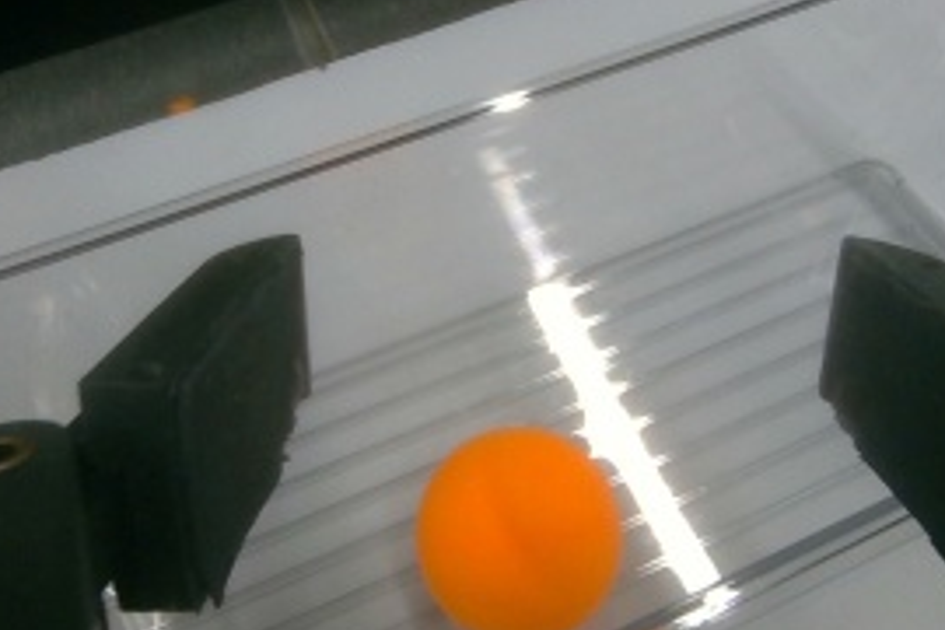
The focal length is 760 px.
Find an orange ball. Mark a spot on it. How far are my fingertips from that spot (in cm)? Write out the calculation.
Where the fingertips would meet: at (559, 275), depth: about 11.2 cm
Orange ball: at (519, 512), depth: about 15.0 cm
Ahead = object depth - fingertip depth = 15.0 - 11.2 = 3.8 cm
Right of the fingertips: about -0.5 cm
Down from the fingertips: about 4.9 cm
Total distance = sqrt(ahead^2 + right^2 + down^2) = sqrt(3.8^2 + (-0.5)^2 + 4.9^2) = 6.2 cm
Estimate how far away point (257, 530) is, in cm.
17.4
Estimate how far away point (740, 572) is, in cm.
16.4
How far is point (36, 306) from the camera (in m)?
0.143
